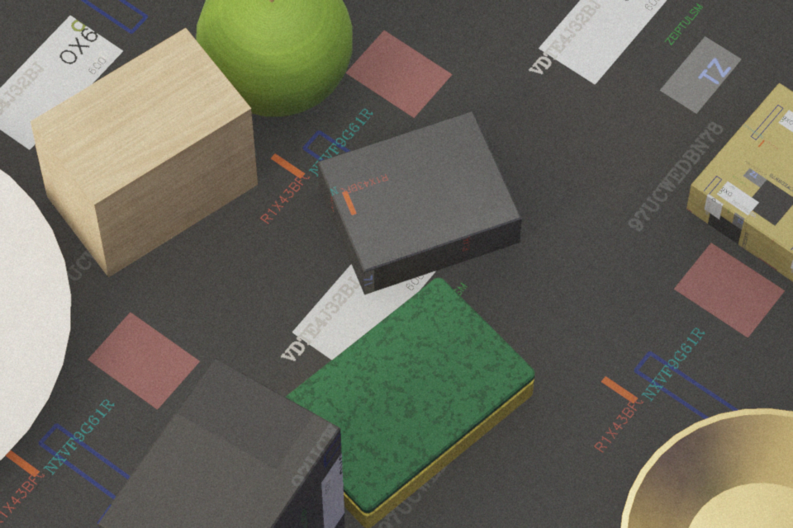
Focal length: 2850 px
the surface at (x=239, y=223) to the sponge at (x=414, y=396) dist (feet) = 0.5
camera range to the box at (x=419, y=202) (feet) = 4.8
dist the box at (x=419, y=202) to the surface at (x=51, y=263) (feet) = 0.6
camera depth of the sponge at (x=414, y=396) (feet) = 4.7
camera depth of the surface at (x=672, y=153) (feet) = 5.0
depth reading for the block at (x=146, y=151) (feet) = 4.7
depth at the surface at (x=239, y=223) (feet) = 4.9
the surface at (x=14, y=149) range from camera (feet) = 5.0
